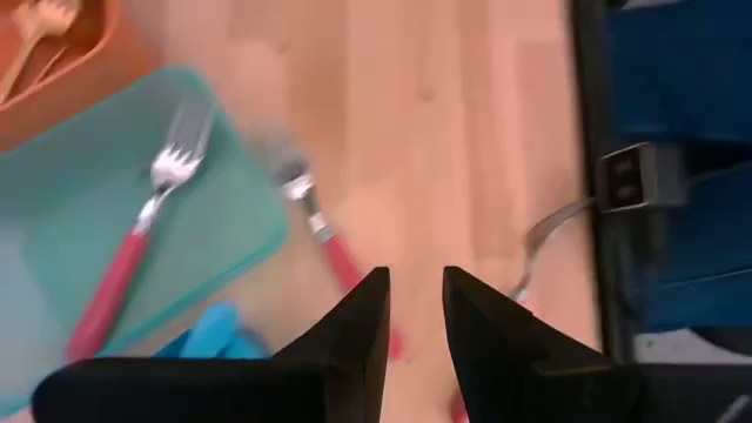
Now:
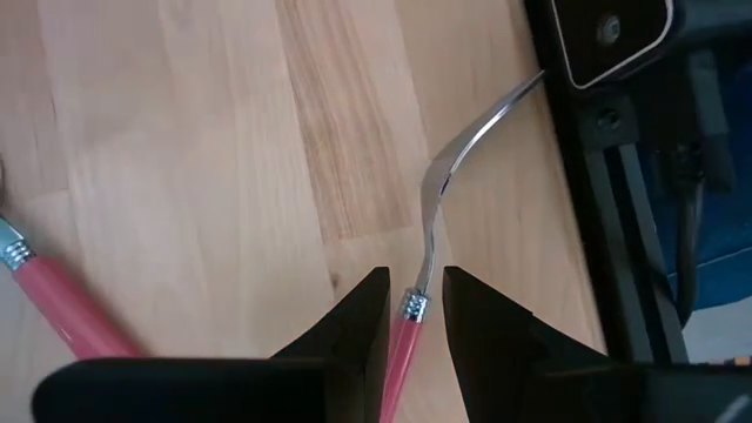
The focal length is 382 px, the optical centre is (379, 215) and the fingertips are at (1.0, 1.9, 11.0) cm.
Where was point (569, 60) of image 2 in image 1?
[605, 198]
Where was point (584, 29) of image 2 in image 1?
[614, 187]
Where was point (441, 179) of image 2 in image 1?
[534, 240]
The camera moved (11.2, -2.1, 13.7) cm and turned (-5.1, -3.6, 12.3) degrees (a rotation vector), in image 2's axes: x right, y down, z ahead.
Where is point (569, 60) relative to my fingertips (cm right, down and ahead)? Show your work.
Same point in image 1: (605, 198)
Lens distortion: too large to triangulate
Estimated depth ≈ 13.1 cm
Right of the camera = (x - centre x) · depth / focal length = (569 - 379) · 13.1 / 382 = 6.5 cm
Down from the camera = (y - centre y) · depth / focal length = (60 - 215) · 13.1 / 382 = -5.3 cm
Offset = (right, down, depth) - fingertips = (6.5, -5.3, 13.1) - (1.0, 1.9, 11.0) = (5.5, -7.2, 2.1) cm
Is that point where the fingertips would close? no
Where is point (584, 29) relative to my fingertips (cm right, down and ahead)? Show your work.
Same point in image 1: (614, 187)
Lens distortion: small
Corrected for the turn = (614, 187) rotated by (5.1, 3.6, -12.3) degrees = (637, 96)
Shift in y = 96 - 29 = 67 px
Pixels from centre = 96 - 215 = -119 px
Depth = (focal length · move down - pixels from centre · move ahead) / shift = (382 · (-2.1) - (-119) · 13.7) / 67 = (-802.2 - (-1630.3)) / 67 = 828.1 / 67 = 12.4 cm
Right of the camera ≈ 6.8 cm
Down from the camera ≈ -6.1 cm
Offset = (right, down, depth) - fingertips = (6.8, -6.1, 12.4) - (1.0, 1.9, 11.0) = (5.8, -8.0, 1.4) cm
Is that point where the fingertips would close? no
